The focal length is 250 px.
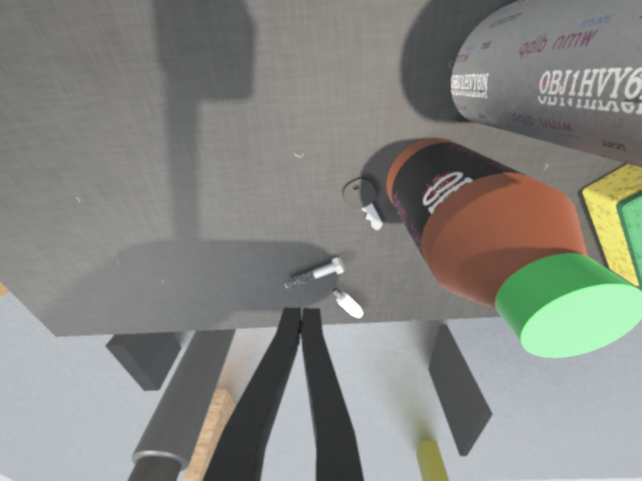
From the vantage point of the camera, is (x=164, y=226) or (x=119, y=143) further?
(x=164, y=226)

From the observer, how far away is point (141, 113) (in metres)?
0.151

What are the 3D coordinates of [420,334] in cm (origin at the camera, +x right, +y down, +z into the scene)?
(66.5, 62.5, 167.4)

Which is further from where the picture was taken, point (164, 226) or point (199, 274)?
point (199, 274)

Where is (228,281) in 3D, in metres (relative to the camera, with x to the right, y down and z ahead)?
(-0.082, 0.036, 0.222)

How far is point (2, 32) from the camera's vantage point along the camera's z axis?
131mm

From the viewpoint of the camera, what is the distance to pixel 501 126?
0.117m

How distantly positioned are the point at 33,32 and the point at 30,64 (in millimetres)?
17

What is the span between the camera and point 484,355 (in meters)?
1.795

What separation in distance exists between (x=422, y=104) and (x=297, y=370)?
2.074 metres

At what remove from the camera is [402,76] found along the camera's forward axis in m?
0.140

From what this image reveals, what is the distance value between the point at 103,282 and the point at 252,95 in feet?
0.690

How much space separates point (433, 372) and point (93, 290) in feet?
6.700

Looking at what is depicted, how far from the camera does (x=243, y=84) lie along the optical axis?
14.3cm

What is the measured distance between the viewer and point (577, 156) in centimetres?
16.3

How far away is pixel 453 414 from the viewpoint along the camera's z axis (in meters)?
1.493

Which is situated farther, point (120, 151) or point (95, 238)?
point (95, 238)
